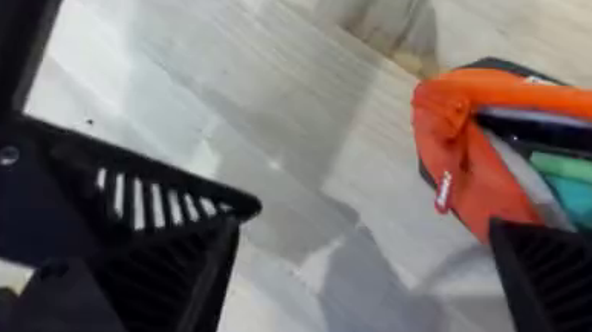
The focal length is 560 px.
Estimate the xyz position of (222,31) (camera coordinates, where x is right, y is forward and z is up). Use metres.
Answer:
(-0.048, 0.383, 0.090)

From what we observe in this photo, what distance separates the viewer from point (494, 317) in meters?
0.289

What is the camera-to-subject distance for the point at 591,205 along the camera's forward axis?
0.805 feet

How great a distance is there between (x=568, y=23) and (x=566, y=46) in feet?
0.042

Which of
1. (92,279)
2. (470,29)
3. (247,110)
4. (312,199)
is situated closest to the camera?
(92,279)

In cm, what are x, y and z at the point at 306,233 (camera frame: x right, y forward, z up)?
(0.7, 34.0, -4.1)

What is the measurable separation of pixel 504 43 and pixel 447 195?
0.110 metres

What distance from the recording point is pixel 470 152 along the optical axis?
22.4 centimetres

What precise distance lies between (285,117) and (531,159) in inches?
6.23

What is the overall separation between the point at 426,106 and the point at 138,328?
16.1 cm

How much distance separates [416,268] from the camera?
1.015 ft

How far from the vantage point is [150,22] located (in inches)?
16.10

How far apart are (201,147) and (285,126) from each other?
0.203 ft

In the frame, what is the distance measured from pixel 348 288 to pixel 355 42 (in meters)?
0.148

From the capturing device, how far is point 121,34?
16.46 inches

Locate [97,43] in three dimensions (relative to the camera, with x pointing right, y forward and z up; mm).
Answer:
(-143, 427, 89)

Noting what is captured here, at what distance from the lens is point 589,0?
0.943 ft

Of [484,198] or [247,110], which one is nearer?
[484,198]

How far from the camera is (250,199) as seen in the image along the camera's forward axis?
0.752ft

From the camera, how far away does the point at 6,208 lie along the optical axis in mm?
193

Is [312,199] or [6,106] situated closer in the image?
[6,106]

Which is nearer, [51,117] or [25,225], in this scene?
[25,225]

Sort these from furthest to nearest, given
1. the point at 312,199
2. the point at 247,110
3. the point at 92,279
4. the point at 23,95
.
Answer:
the point at 247,110
the point at 312,199
the point at 23,95
the point at 92,279
